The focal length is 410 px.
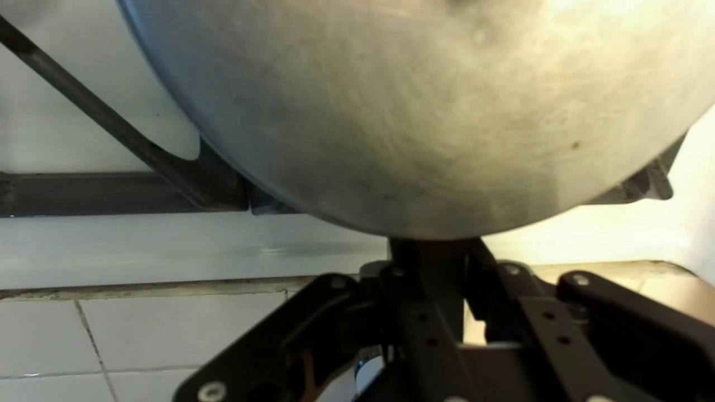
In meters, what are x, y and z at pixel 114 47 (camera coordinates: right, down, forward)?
(-0.104, -0.066, 0.173)

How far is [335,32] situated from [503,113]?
1.68 inches

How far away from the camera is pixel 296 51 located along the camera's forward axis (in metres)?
0.083

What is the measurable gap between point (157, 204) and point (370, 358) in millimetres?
143

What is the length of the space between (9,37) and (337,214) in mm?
135

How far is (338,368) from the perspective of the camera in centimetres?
11.8

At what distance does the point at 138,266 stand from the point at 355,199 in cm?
16.7

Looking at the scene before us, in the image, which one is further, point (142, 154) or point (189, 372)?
point (189, 372)

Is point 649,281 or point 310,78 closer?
point 310,78

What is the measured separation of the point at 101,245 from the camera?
0.691 ft

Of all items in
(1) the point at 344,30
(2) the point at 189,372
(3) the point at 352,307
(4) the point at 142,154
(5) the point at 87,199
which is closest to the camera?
(1) the point at 344,30

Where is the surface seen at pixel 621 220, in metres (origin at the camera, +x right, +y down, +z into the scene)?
(0.156, 0.010, 0.245)

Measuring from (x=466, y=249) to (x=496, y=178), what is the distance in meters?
0.047

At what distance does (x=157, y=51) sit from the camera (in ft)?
0.272

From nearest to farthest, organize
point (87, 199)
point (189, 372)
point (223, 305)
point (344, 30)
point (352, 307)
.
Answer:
1. point (344, 30)
2. point (352, 307)
3. point (87, 199)
4. point (223, 305)
5. point (189, 372)

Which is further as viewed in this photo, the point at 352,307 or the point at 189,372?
the point at 189,372

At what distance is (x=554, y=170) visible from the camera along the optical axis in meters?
0.107

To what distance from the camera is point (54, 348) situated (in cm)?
23.4

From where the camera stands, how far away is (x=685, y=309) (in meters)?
0.277

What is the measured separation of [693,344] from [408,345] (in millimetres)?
66

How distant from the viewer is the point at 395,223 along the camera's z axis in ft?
0.368

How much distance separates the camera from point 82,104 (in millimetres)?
155

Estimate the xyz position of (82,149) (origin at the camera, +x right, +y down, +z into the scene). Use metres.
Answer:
(-0.132, -0.026, 0.194)
